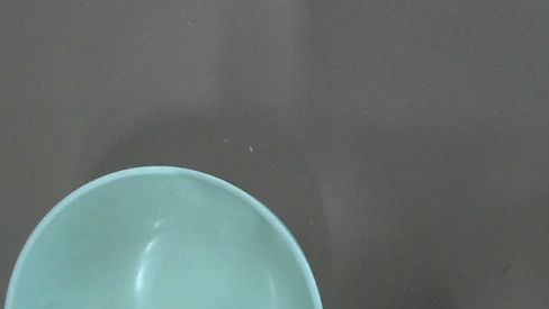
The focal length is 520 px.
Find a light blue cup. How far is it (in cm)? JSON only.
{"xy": [161, 289], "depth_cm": 26.1}
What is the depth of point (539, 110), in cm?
24.6
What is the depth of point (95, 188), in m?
0.212
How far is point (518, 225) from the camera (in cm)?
24.6
